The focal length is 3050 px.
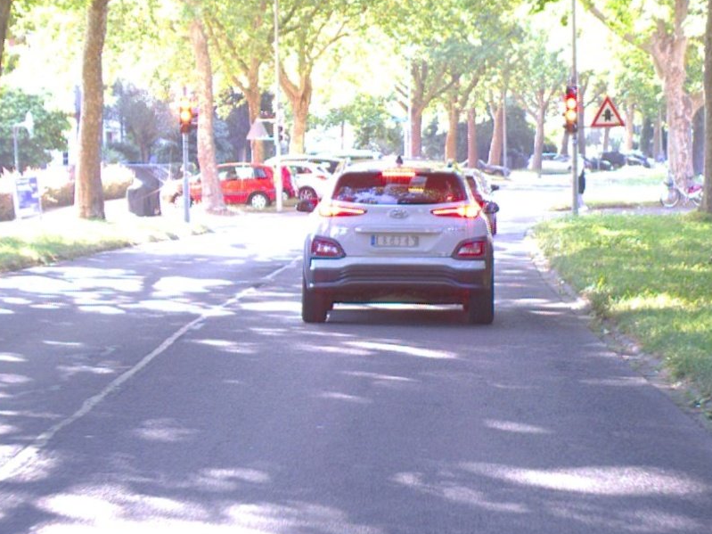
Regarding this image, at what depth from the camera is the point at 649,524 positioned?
41.4 feet

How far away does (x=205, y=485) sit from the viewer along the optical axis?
14092 mm

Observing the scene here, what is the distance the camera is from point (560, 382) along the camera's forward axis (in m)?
20.4

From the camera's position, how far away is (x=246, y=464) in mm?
14900

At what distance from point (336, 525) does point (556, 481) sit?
2100mm

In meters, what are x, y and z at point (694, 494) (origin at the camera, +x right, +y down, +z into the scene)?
(1.52, 1.02, 13.71)

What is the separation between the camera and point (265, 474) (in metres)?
14.5

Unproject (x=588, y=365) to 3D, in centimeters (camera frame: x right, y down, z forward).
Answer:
(170, 71, 2237)

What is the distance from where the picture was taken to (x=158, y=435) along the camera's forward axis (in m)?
16.5

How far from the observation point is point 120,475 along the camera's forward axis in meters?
14.4

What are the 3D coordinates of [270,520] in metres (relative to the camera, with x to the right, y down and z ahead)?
(-0.36, 1.04, 12.68)

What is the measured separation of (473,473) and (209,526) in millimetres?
2342

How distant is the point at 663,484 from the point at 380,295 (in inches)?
571

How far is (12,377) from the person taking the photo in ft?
67.8

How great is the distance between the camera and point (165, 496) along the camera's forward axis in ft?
44.3

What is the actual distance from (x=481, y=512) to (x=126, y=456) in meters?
2.96
